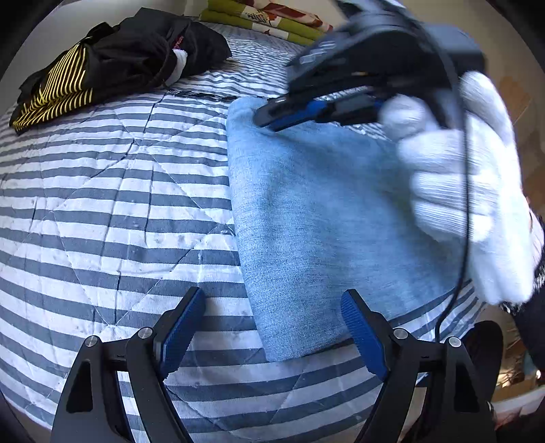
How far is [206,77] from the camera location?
261mm

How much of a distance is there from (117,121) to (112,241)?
0.503 ft

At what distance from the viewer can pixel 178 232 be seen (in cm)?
13.8

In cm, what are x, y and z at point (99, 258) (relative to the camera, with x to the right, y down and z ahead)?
(-12.0, 1.8, 10.5)

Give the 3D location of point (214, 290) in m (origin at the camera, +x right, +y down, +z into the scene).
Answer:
(-0.040, 0.039, 0.130)

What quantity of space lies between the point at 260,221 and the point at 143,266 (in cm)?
8.6

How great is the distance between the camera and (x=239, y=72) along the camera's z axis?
0.314 m

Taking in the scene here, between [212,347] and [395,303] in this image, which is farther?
[395,303]

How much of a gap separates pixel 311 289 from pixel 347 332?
4.3cm

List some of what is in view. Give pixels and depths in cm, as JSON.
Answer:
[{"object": "striped bed", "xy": [113, 190], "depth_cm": 13.0}]

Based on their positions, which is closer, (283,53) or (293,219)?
(293,219)

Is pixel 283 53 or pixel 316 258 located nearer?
pixel 316 258

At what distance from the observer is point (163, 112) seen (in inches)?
7.48

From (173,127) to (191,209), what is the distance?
110 mm

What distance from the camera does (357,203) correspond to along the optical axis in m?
0.201

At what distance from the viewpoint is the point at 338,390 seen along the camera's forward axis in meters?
0.117

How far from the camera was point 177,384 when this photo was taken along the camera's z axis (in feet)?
0.293

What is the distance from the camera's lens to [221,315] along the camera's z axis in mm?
123
